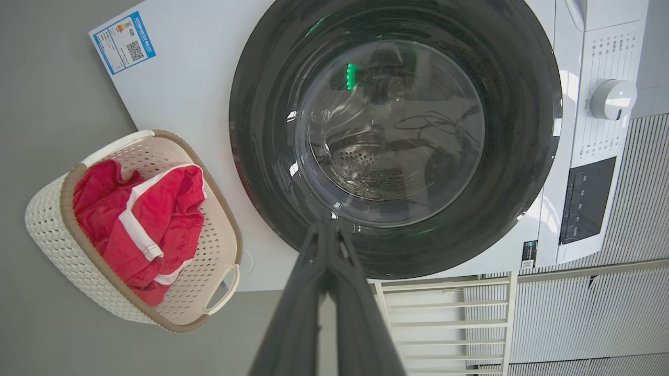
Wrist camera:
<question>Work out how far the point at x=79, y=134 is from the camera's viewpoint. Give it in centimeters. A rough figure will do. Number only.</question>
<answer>38</answer>
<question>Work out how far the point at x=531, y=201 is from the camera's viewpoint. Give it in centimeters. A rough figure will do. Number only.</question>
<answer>39</answer>
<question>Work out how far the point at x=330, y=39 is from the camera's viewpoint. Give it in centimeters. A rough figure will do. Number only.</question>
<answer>37</answer>
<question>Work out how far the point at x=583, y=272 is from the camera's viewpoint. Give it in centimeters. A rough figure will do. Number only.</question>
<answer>132</answer>
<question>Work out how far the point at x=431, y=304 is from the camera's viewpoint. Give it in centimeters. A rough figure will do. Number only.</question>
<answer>158</answer>
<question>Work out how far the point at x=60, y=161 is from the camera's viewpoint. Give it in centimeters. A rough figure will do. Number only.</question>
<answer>35</answer>
